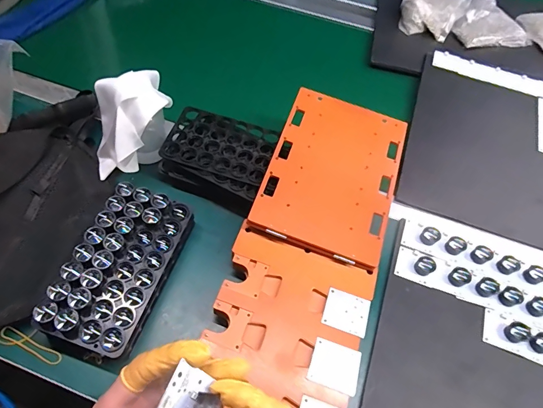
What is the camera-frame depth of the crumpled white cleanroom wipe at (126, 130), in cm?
47.7
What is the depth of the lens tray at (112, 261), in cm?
41.3
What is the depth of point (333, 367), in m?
0.366
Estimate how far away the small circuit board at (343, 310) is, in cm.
39.9
